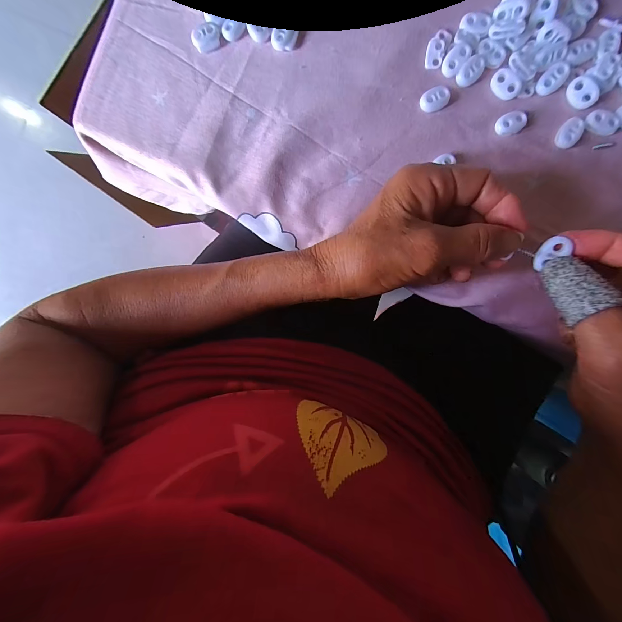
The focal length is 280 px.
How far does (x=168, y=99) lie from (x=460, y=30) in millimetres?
233

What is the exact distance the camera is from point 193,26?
22.3cm

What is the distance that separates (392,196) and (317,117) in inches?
4.31

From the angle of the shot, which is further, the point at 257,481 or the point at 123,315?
the point at 123,315

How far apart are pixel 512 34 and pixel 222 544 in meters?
0.344

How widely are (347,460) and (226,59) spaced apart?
298mm

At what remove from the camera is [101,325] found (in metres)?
0.195

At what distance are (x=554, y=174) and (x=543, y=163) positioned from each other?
0.038 feet

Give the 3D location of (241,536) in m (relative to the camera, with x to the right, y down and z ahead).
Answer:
(-0.022, 0.072, 0.090)

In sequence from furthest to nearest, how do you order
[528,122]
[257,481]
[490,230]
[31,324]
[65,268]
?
[65,268]
[528,122]
[31,324]
[490,230]
[257,481]

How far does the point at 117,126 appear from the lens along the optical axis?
23.3 centimetres

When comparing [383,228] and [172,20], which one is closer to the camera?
[383,228]

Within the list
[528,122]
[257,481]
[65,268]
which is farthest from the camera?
[65,268]

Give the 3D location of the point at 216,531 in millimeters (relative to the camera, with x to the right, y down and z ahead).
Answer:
(-30, 70, 89)

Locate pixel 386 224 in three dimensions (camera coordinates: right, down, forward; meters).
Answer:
(0.044, -0.051, 0.163)

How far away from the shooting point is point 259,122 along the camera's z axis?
0.226m

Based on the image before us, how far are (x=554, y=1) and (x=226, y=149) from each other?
0.842 feet

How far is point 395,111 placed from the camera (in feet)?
0.713

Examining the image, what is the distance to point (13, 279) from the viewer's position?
0.858m

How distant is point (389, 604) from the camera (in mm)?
95

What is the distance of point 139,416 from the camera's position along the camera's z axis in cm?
17.5

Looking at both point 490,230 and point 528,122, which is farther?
point 528,122

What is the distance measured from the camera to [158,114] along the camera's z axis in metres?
0.231
